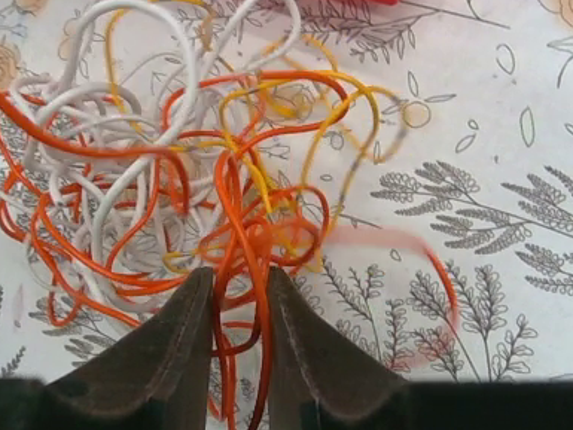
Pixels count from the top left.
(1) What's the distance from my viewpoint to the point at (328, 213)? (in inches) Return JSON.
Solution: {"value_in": 8.0}
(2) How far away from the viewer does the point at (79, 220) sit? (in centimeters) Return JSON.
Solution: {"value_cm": 22.3}
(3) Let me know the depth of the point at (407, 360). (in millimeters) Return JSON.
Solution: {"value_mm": 187}
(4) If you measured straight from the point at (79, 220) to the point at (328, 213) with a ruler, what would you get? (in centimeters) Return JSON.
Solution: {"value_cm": 9.7}
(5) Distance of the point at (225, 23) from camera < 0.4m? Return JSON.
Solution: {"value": true}
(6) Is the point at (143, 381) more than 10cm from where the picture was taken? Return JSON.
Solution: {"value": false}
